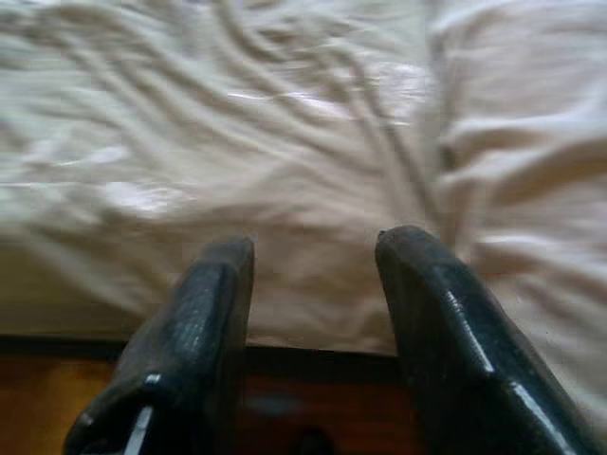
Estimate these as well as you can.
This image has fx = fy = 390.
- What's the as-the-crow-flies distance from the spot at pixel (20, 110) to the spot at pixel (42, 246)?
Options: 57.6 centimetres | 28.0 centimetres | 13.7 centimetres
- 13.7 centimetres
- What's the range from the camera to the spot at pixel (442, 163)?
Options: 29.0 centimetres | 55.9 centimetres
- 29.0 centimetres
- Does the spot at pixel (30, 385) appear closer to the camera than the spot at pixel (463, 85) in this picture?
Options: Yes | No
- No
- depth of the spot at pixel (226, 281)
Options: 6.8 centimetres | 10.0 centimetres | 14.8 centimetres | 4.6 centimetres
- 6.8 centimetres
